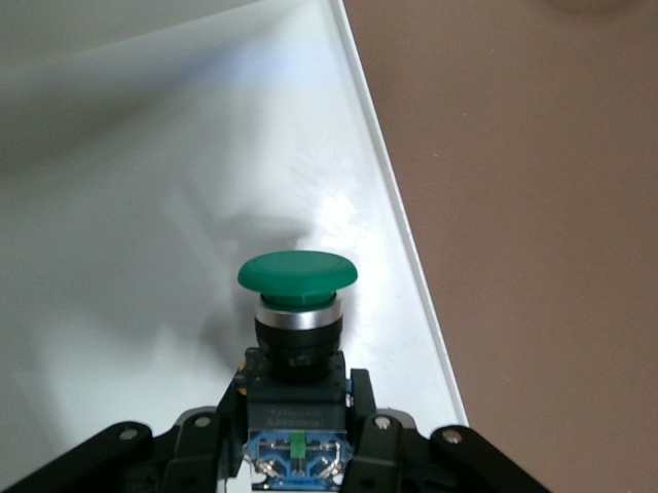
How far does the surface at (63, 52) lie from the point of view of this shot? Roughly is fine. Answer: 20 centimeters
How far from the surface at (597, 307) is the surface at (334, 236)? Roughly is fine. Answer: 22 centimeters
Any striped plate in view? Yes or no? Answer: No
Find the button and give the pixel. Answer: (297, 275)
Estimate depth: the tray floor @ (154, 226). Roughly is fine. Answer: 22 centimeters
